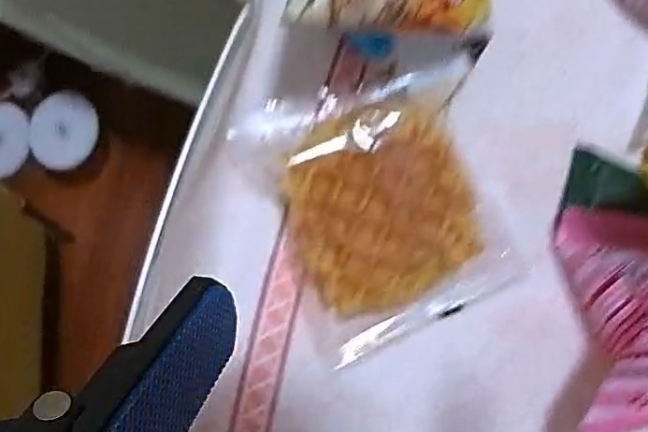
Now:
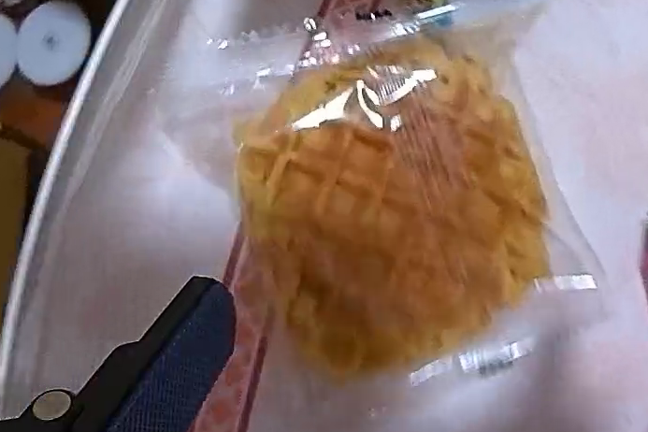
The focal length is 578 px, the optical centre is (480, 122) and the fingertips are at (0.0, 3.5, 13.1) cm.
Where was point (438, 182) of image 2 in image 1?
[404, 183]
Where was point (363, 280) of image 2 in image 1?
[361, 244]
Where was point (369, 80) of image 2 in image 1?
[360, 123]
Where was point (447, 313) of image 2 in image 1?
[413, 269]
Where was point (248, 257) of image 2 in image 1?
[290, 235]
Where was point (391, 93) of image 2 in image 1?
[373, 129]
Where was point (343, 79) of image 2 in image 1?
[344, 124]
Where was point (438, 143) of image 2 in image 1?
[402, 160]
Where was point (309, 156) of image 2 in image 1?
[327, 168]
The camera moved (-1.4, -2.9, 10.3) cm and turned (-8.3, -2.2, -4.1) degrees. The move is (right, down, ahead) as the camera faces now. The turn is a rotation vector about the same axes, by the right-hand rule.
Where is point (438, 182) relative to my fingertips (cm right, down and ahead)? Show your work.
Match in image 1: (404, 183)
Lens distortion: small
Corrected for the turn = (404, 183) rotated by (8.3, 2.2, 4.1) degrees = (426, 94)
Shift in y = 94 - 182 = -88 px
Pixels from centre = 94 - 122 = -28 px
Depth = (focal length · move down - pixels from centre · move ahead) / shift = (578 · (-2.9) - (-28) · 10.3) / (-88) = (-1676.2 - (-288.4)) / (-88) = -1387.8 / (-88) = 15.8 cm
Right of the camera = (x - centre x) · depth / focal length = (438 - 480) · 15.8 / 578 = -1.1 cm
Down from the camera = (y - centre y) · depth / focal length = (182 - 122) · 15.8 / 578 = 1.6 cm
Offset = (right, down, depth) - fingertips = (-1.1, 1.6, 15.8) - (0.0, 3.5, 13.1) = (-1.1, -1.9, 2.7) cm
Between the fingers? no
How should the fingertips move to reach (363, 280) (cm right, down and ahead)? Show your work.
Match in image 1: (361, 244)
Lens distortion: small
Corrected for the turn = (361, 244) rotated by (8.3, 2.2, 4.1) degrees = (381, 150)
Shift in y = 150 - 280 = -130 px
Pixels from centre = 150 - 122 = 28 px
Depth = (focal length · move down - pixels from centre · move ahead) / shift = (578 · (-2.9) - 28 · 10.3) / (-130) = (-1676.2 - 288.4) / (-130) = -1964.6 / (-130) = 15.1 cm
Right of the camera ≈ -3.2 cm
Down from the camera ≈ 4.3 cm
Offset = (right, down, depth) - fingertips = (-3.2, 4.3, 15.1) - (0.0, 3.5, 13.1) = (-3.2, 0.8, 2.0) cm
Between the fingers? no
